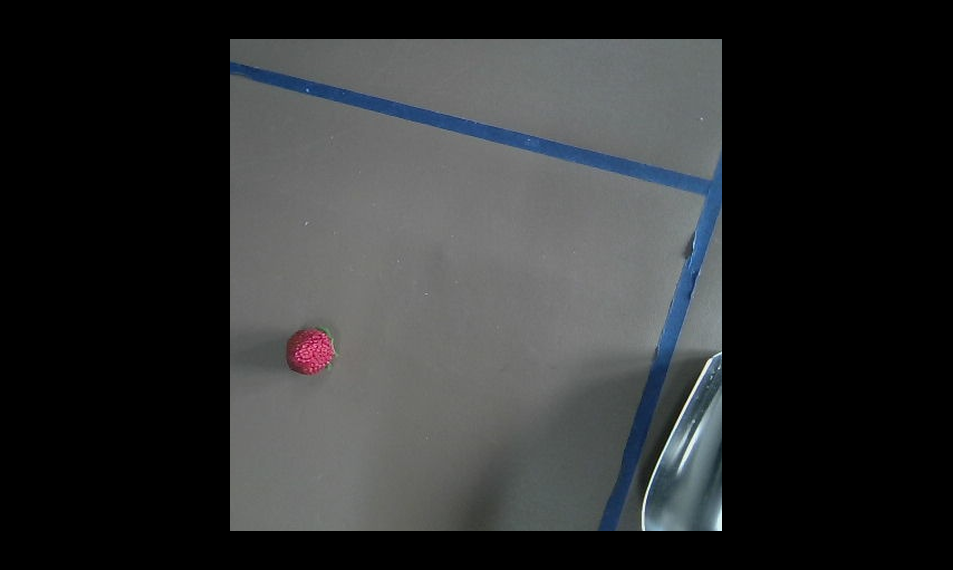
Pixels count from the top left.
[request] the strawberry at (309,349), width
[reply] 0.033 m
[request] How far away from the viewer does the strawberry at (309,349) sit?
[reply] I'd estimate 0.343 m.
